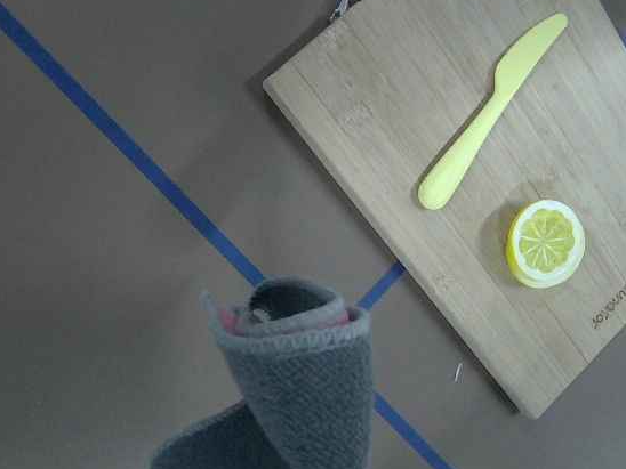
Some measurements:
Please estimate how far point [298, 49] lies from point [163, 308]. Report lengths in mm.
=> 187
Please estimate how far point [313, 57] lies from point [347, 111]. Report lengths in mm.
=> 40
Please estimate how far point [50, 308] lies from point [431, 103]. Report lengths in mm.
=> 277
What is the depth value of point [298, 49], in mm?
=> 344
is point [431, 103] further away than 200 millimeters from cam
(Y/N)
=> Y.
